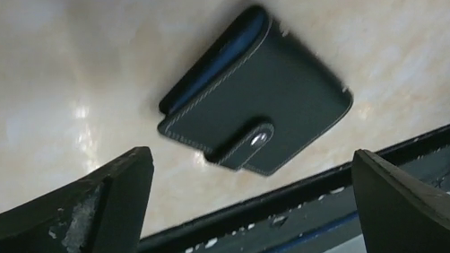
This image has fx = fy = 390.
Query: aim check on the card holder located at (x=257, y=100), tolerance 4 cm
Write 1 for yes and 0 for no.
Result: 1
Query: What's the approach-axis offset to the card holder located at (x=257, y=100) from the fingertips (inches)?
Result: 2
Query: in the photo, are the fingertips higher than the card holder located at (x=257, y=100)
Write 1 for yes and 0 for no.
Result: 0
